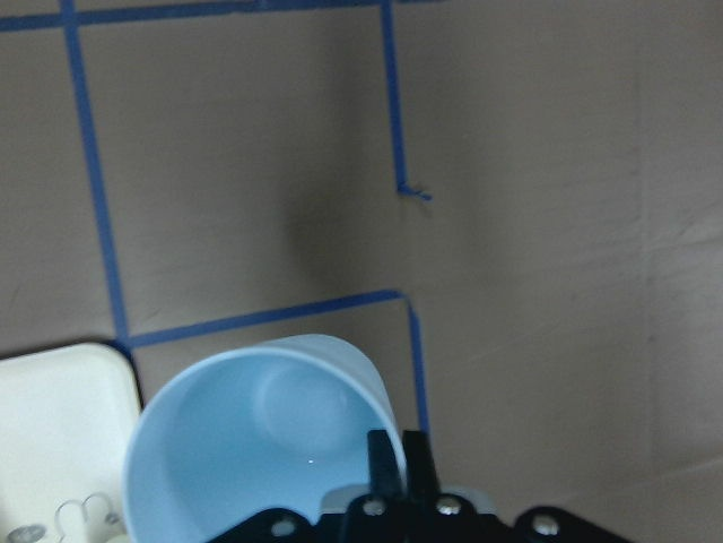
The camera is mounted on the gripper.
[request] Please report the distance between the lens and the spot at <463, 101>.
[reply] 45.5 centimetres
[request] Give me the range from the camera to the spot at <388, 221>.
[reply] 45.3 centimetres
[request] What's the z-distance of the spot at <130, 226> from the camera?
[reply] 40.8 centimetres
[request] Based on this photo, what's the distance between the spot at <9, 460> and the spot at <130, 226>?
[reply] 20.5 centimetres
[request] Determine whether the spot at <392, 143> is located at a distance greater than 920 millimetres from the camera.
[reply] No
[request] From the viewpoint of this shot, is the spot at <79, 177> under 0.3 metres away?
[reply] No
